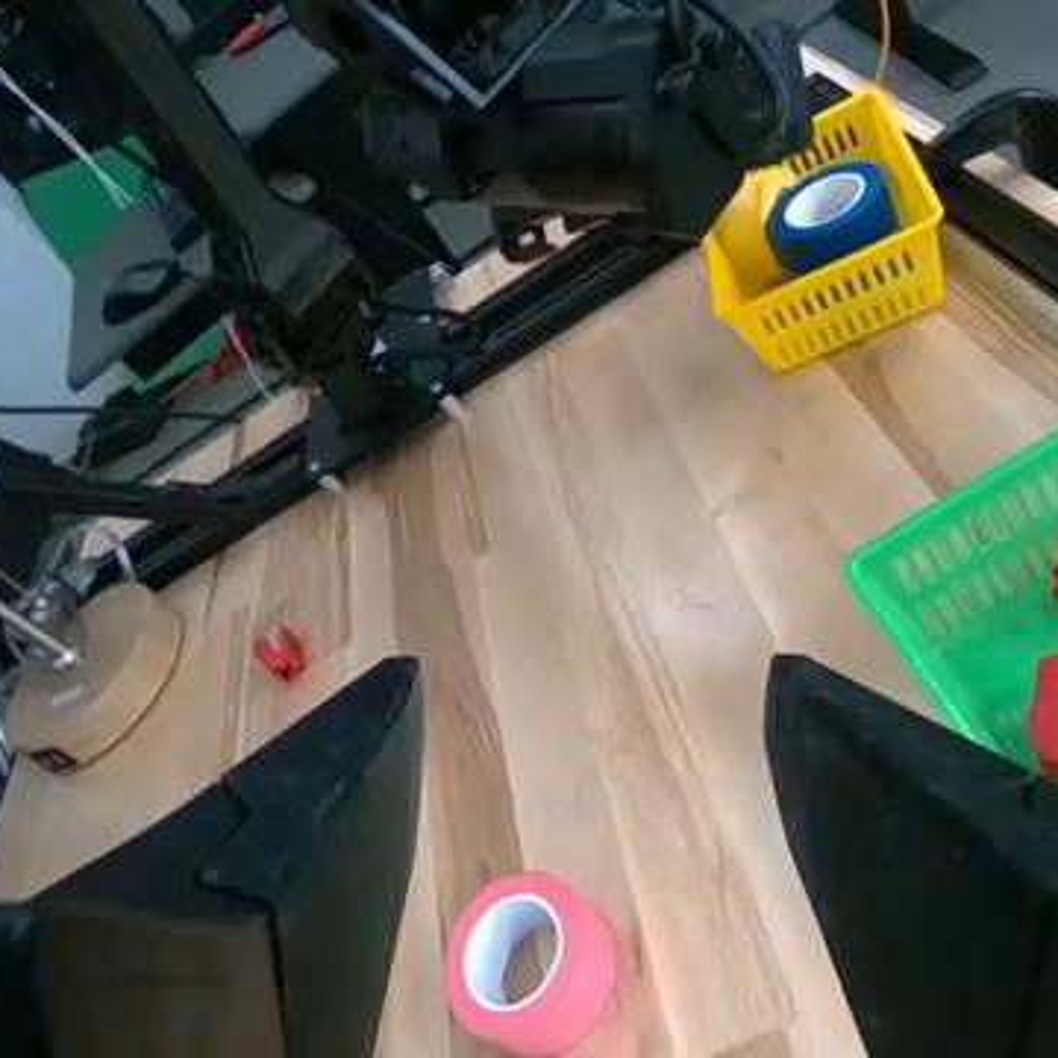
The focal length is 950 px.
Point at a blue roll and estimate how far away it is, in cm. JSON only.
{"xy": [836, 216], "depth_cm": 47.3}
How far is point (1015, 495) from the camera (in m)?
0.325
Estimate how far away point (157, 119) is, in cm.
51.4
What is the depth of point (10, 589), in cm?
73.6
